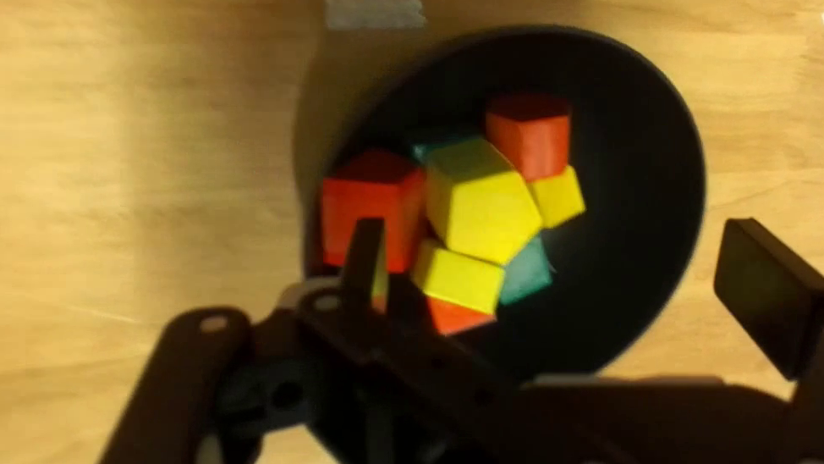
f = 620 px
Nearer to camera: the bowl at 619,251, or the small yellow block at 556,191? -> small yellow block
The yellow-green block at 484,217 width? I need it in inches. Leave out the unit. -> 1.5
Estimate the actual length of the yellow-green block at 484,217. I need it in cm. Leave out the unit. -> 5.3
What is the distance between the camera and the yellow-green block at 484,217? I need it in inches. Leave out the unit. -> 9.1
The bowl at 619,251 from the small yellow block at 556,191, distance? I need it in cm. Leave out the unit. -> 6.3
